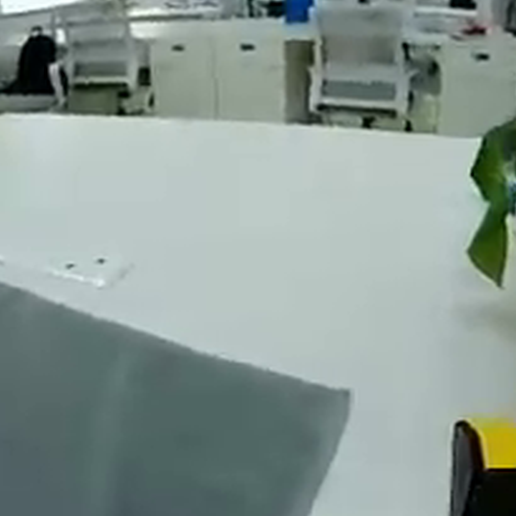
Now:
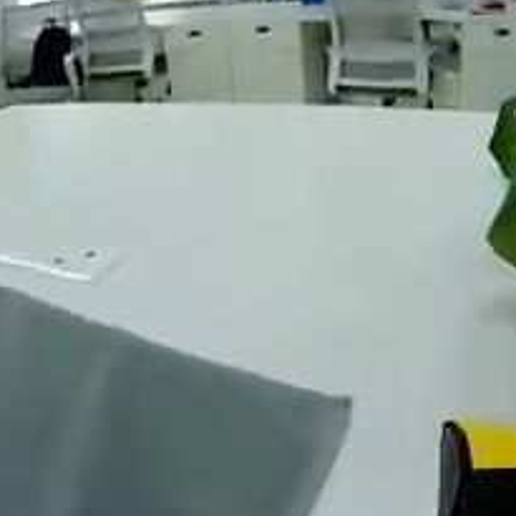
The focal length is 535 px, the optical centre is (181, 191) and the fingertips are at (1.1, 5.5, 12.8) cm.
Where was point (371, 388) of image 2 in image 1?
[369, 383]
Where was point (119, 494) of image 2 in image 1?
[150, 478]
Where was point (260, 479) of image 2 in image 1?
[275, 463]
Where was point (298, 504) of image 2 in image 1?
[305, 490]
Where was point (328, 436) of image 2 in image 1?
[331, 426]
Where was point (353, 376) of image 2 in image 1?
[350, 371]
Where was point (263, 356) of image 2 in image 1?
[270, 355]
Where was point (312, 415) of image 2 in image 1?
[317, 406]
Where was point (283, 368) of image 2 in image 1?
[286, 364]
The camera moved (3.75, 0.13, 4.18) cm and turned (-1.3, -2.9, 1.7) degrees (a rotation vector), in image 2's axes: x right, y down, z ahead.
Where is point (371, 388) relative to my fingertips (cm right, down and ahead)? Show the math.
In image 1: (369, 383)
Lens distortion: too large to triangulate
Depth ≈ 32.3 cm
Right of the camera ≈ 12.6 cm
Down from the camera ≈ 13.2 cm
Offset = (right, down, depth) - fingertips = (12.6, 13.2, 32.3) - (1.1, 5.5, 12.8) = (11.5, 7.7, 19.5) cm
Between the fingers? no
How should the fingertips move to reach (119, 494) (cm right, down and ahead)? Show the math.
In image 1: (150, 478)
Lens distortion: too large to triangulate
Depth ≈ 27.2 cm
Right of the camera ≈ -3.6 cm
Down from the camera ≈ 17.6 cm
Offset = (right, down, depth) - fingertips = (-3.6, 17.6, 27.2) - (1.1, 5.5, 12.8) = (-4.7, 12.1, 14.4) cm
Between the fingers? no
